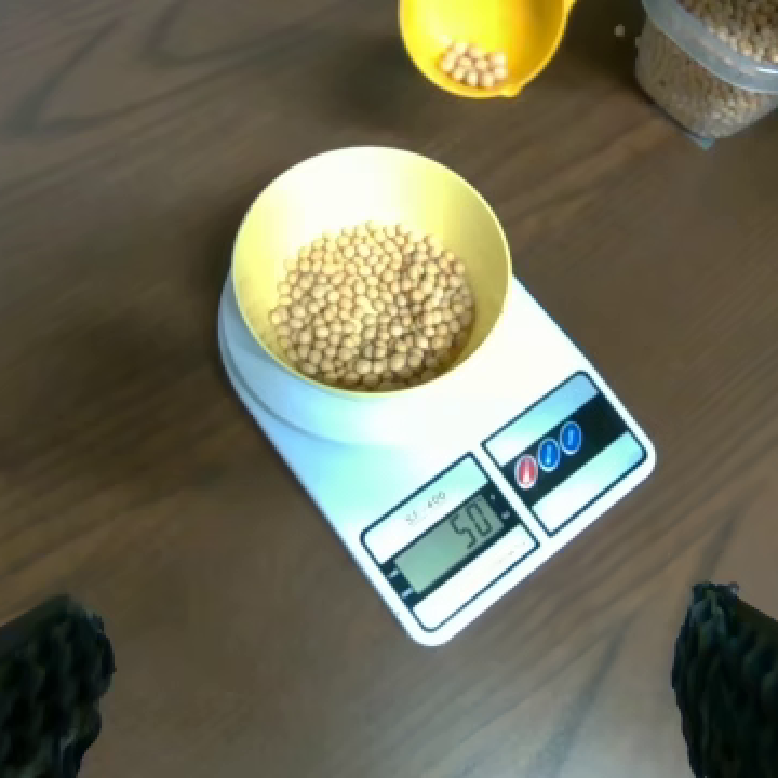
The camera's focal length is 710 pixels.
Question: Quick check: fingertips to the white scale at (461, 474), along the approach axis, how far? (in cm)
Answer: ~21.4 centimeters

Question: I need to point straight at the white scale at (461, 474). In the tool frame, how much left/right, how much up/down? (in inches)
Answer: 1.2 inches right, 4.4 inches down

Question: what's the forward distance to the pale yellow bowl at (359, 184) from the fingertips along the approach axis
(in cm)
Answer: ~27.1 centimeters

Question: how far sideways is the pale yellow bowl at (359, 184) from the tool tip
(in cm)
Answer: 1.9 centimeters left

